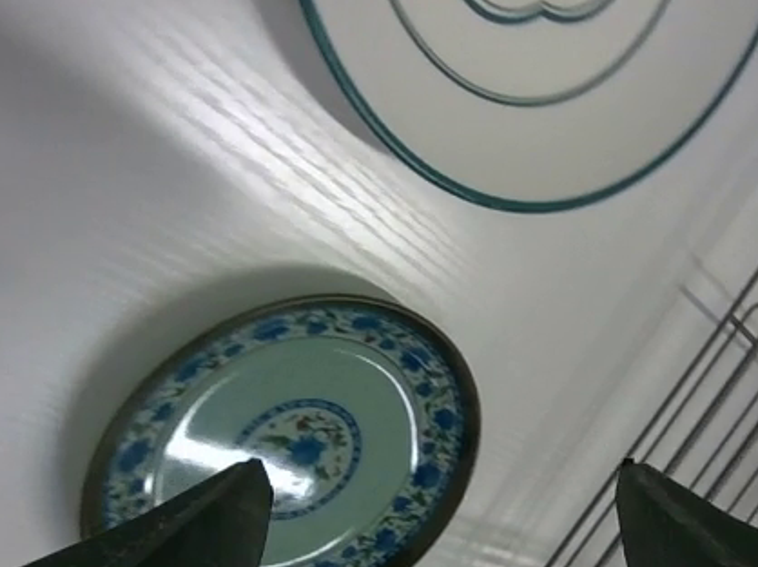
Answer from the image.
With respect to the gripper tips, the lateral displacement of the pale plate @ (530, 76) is 29 mm to the right.
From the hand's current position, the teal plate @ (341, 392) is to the left.
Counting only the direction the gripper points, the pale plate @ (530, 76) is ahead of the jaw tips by 161 mm.
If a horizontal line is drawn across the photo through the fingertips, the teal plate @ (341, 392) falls above it.
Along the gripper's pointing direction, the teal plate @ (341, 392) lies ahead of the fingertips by 88 mm.
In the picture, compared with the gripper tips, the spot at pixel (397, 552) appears lower.
